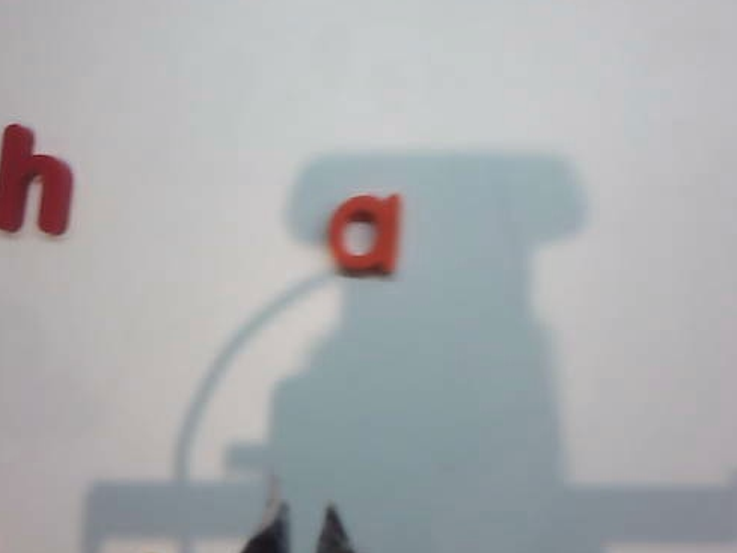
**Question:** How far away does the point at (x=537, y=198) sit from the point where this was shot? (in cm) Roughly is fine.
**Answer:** 20 cm

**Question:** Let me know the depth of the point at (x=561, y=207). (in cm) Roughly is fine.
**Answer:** 20 cm

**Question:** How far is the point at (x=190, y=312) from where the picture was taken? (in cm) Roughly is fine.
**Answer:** 20 cm

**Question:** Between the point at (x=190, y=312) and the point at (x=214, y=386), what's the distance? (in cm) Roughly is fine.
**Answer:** 2 cm

